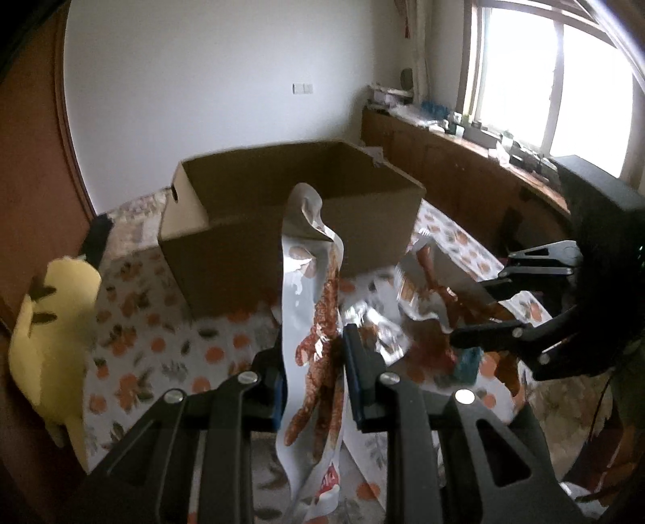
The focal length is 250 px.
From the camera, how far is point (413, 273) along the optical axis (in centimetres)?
16.8

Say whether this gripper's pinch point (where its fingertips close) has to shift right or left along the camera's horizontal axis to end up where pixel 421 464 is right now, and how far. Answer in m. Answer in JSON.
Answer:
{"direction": "right", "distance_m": 0.025}

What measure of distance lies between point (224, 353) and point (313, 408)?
0.188 metres

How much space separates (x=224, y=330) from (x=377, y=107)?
223.8cm

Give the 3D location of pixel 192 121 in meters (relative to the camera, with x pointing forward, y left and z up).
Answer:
(1.466, 0.978, 1.123)

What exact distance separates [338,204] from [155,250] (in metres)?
0.335

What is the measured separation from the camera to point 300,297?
0.362 feet

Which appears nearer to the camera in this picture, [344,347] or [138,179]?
[344,347]

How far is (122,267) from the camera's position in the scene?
331 millimetres

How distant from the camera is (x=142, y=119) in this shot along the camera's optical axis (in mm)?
1245

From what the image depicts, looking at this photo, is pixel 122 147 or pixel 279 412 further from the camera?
pixel 122 147

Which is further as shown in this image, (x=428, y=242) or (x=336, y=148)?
(x=336, y=148)

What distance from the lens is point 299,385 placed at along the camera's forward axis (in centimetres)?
8.7

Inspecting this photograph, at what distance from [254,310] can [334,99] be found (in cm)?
216.7

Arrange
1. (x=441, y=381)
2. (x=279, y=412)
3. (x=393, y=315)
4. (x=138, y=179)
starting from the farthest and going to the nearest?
(x=138, y=179) → (x=393, y=315) → (x=441, y=381) → (x=279, y=412)

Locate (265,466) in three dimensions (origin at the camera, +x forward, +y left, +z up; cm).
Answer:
(16.2, 4.8, -17.4)

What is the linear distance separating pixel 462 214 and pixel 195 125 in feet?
6.702

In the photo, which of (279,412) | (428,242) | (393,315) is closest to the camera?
(279,412)

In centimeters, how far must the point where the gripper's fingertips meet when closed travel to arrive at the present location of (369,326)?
14.9

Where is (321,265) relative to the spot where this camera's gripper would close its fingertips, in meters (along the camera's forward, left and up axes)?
(-0.001, -0.001, 0.036)

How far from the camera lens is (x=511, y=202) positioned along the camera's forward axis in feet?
3.429

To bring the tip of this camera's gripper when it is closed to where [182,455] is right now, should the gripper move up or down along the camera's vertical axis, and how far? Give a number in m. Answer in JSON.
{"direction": "down", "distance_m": 0.018}

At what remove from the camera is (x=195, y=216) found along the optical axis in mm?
348

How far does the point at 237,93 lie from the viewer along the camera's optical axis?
1.477 meters

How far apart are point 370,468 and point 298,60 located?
7.393 ft

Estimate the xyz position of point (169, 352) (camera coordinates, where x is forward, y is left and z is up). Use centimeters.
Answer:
(23.6, 17.4, -9.8)

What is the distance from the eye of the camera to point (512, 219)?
1.079 meters
